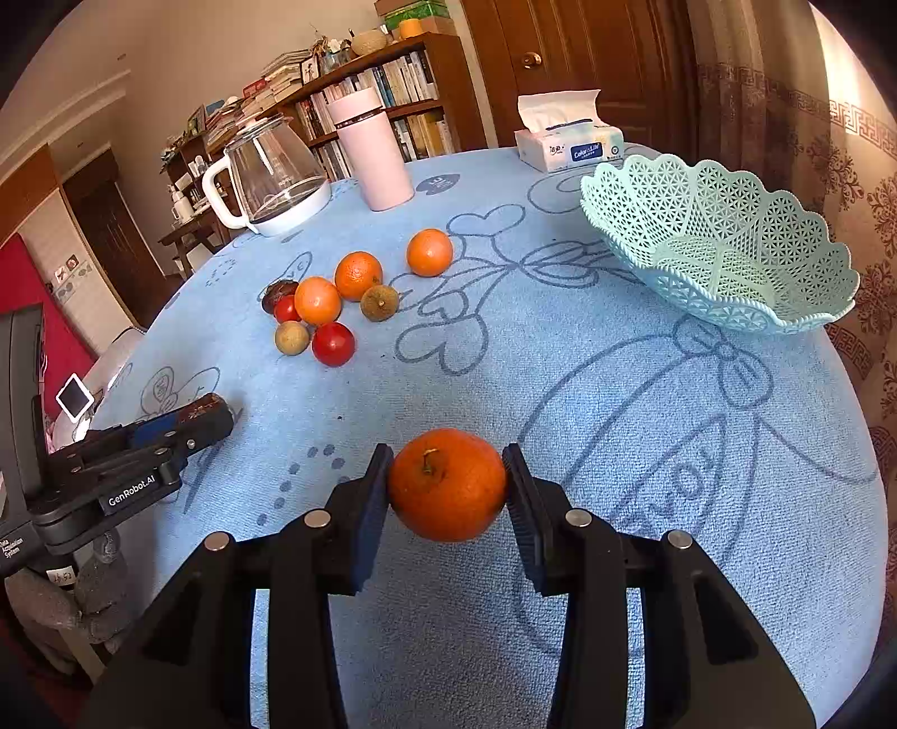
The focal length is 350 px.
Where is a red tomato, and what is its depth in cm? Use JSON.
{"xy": [334, 342], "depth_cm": 21.5}
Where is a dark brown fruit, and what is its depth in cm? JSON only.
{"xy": [381, 299], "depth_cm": 23.3}
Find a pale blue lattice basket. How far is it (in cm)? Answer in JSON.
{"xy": [665, 216], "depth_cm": 23.0}
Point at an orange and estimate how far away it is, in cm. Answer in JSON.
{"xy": [447, 479], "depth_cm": 9.3}
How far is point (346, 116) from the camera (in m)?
0.311
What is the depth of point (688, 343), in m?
0.164
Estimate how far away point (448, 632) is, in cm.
10.2
